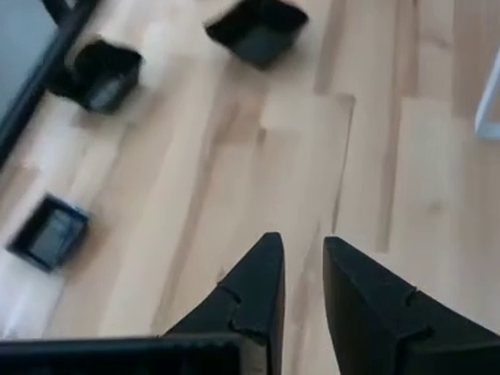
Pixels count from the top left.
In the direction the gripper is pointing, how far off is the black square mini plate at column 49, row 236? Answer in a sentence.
To be level with the black square mini plate at column 49, row 236, the gripper must still advance 25.5 centimetres.
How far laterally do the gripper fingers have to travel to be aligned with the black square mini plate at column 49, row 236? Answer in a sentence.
The left/right gap between the gripper fingers and the black square mini plate at column 49, row 236 measures 21.5 centimetres left.
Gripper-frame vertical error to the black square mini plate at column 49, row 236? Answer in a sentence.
The TCP, moving up or down in the end effector's frame to center on the black square mini plate at column 49, row 236, needs to go 13.0 centimetres down.
